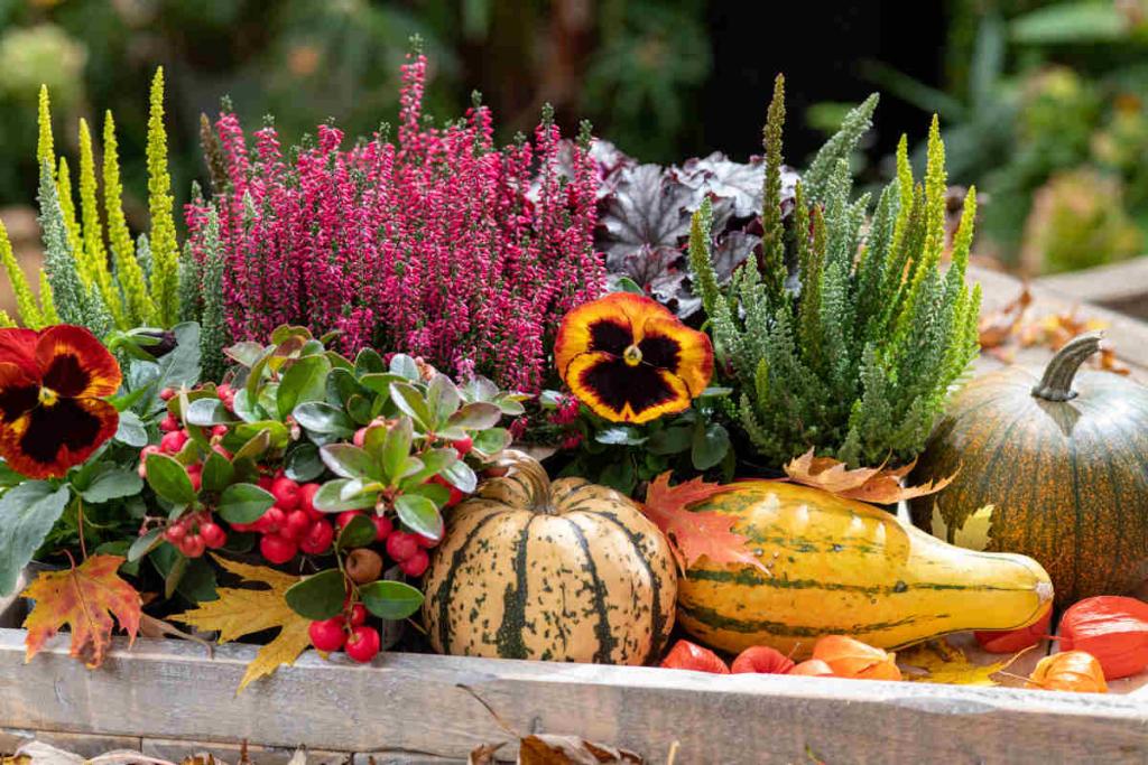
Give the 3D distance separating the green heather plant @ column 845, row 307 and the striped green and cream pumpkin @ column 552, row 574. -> ~20.5 cm
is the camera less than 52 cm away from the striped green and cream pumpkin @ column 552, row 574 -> No
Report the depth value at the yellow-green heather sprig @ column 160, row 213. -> ~84.3 cm
